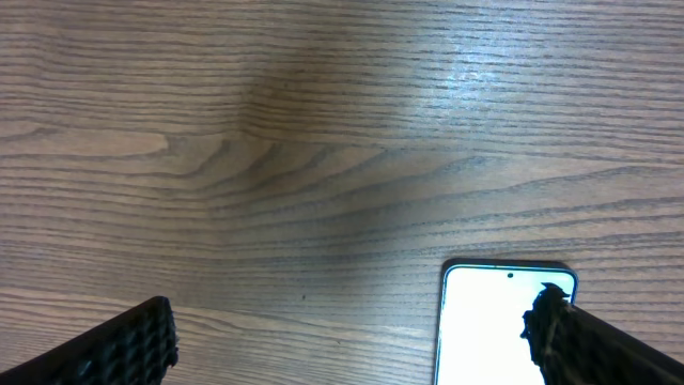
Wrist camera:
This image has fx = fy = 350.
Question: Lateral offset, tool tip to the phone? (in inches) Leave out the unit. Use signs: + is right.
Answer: +3.6

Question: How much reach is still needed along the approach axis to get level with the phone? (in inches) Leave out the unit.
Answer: 3.7

